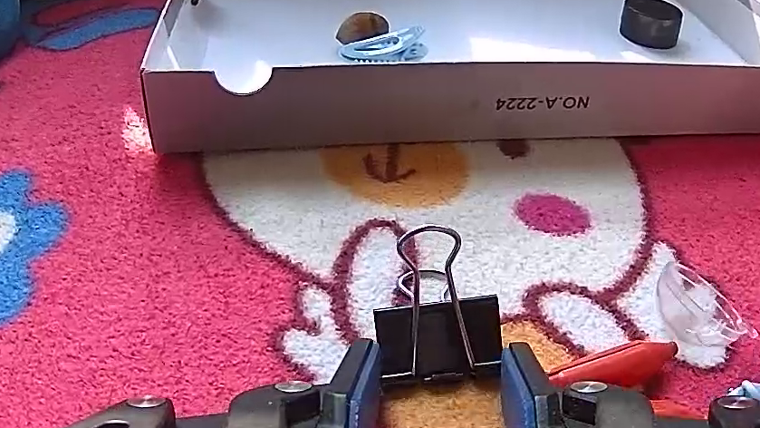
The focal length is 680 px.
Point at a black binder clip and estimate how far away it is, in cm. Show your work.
Pixel: (446, 340)
Opposite edges: (387, 307), (497, 298)
Apparent size = √((497 − 387)² + (307 − 298)²) = 110 px
Actual size ≈ 2.9 cm
Distance from the camera = focal length × actual size ÷ apparent size = 680 × 2.9 ÷ 110 = 17.9 cm
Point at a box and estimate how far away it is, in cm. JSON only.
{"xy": [516, 0], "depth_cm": 37.6}
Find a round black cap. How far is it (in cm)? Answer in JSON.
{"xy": [647, 21], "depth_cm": 33.6}
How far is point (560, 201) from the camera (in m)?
0.233
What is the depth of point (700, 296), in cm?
20.2
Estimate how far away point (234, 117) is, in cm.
23.1
